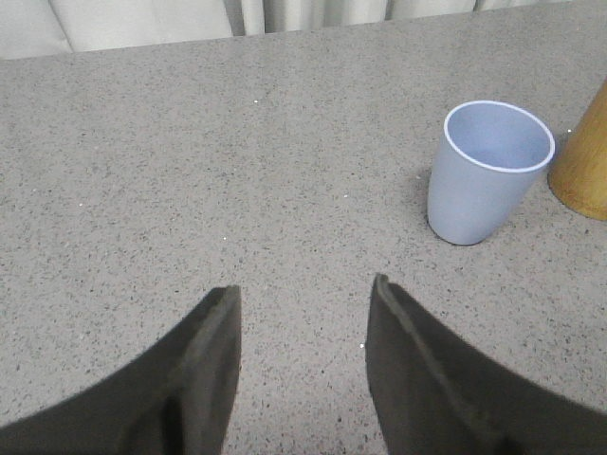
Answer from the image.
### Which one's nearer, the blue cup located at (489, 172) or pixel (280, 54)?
the blue cup located at (489, 172)

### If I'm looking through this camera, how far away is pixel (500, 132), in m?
0.371 m

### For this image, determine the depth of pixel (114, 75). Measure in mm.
546 mm

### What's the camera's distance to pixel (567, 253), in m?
0.400 m

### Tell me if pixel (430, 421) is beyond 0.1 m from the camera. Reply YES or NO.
NO

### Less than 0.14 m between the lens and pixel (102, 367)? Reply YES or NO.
NO

